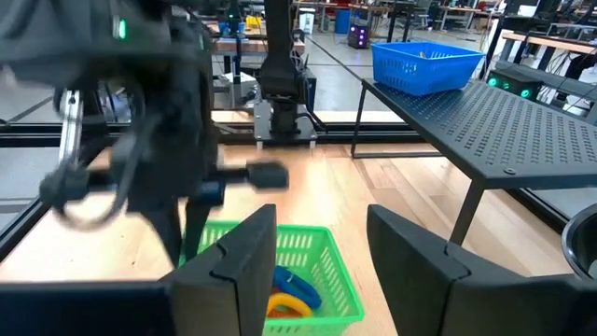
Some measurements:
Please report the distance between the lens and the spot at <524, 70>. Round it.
Looks like 3.01 meters.
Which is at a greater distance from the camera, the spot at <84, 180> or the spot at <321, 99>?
The spot at <321, 99> is the more distant one.
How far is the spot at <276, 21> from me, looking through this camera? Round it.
Looks like 0.49 meters.
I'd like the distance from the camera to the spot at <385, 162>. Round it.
I'd estimate 0.59 meters.
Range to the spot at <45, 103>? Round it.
I'd say 2.88 meters.
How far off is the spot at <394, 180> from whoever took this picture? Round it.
Close to 0.53 meters.
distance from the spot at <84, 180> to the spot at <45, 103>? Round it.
Approximately 3.55 meters.
